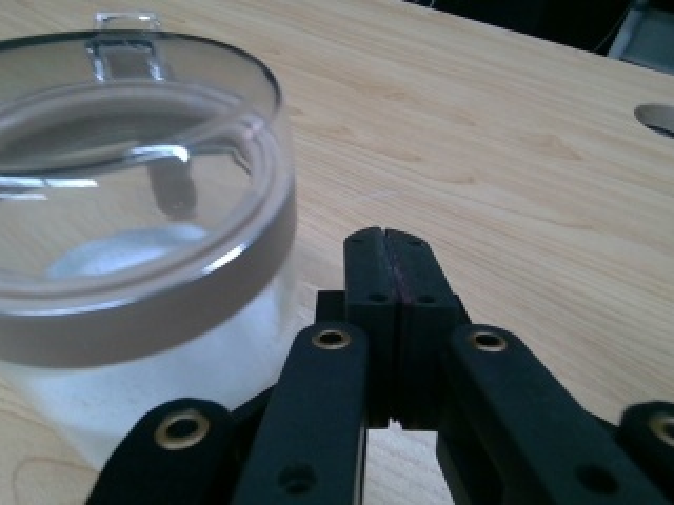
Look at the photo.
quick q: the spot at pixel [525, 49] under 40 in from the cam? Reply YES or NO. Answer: YES
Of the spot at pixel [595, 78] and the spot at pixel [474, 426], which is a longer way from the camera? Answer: The spot at pixel [595, 78]
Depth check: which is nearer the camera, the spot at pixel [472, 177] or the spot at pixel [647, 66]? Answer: The spot at pixel [472, 177]
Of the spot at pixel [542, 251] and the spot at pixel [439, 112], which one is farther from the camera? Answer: The spot at pixel [439, 112]
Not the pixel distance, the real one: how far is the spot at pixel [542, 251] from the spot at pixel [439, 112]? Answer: 5.1 in
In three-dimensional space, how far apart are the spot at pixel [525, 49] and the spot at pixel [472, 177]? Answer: 7.9 in
